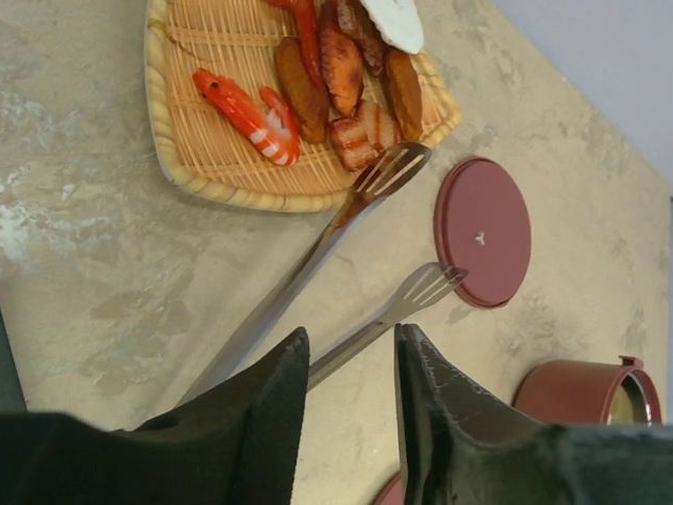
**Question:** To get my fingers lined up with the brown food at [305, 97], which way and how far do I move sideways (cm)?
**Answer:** Left by 4.1 cm

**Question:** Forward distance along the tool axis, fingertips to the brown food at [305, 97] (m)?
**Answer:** 0.187 m

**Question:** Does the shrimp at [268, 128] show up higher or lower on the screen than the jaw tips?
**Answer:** Higher

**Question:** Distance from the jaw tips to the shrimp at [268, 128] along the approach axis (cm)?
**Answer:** 14.8 cm

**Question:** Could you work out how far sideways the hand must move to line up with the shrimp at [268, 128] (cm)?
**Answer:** Left by 5.8 cm

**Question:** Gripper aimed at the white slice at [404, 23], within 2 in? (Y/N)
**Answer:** Y

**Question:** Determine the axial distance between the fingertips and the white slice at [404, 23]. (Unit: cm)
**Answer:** 24.1 cm

